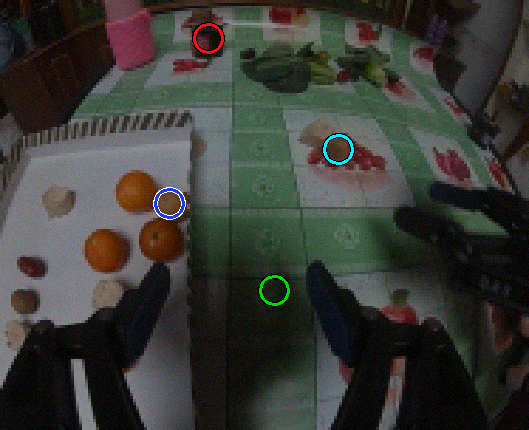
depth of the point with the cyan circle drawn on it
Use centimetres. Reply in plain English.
The point with the cyan circle drawn on it sits about 21.6 centimeters away.
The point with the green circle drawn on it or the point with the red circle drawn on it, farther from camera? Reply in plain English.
It would be the point with the red circle drawn on it.
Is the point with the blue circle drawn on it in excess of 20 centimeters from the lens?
no
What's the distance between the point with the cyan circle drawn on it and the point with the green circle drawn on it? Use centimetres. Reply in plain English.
The distance is about 14.1 centimeters.
